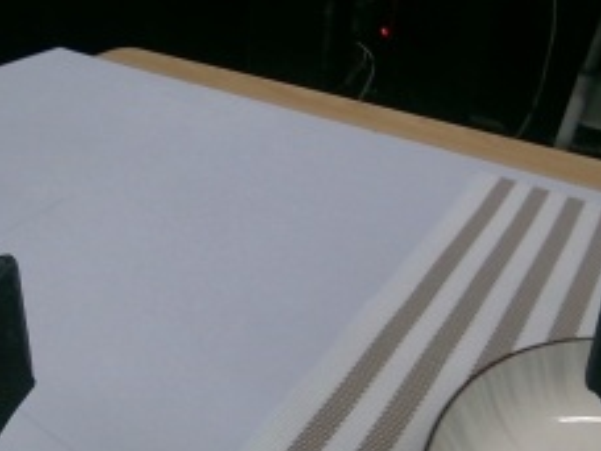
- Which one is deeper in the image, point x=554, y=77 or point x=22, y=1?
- Point x=554, y=77.
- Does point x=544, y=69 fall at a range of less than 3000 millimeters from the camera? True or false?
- True.
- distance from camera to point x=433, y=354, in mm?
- 270 millimeters.
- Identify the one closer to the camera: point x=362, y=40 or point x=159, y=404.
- Point x=159, y=404.
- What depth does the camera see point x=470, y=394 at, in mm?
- 239 millimeters.
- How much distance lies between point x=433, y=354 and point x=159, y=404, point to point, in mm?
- 127 millimeters.
